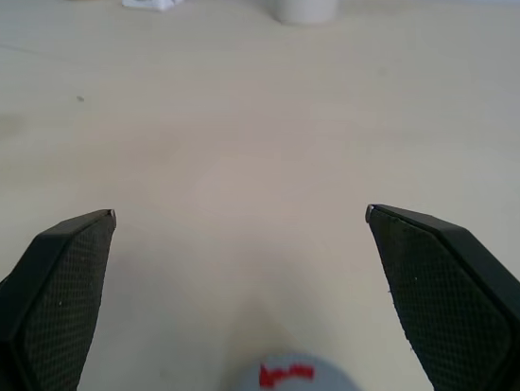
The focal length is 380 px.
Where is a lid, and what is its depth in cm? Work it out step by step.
Pixel: (301, 387)
Endpoints: (232, 382), (355, 382)
Apparent size = 355 - 232 = 123 px
Physical size ~ 4.3 cm
Depth = focal length * physical size / apparent size = 380 * 4.3 / 123 = 13.3 cm
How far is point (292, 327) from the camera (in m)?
0.148
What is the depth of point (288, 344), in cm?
14.3
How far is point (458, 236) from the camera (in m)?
0.073
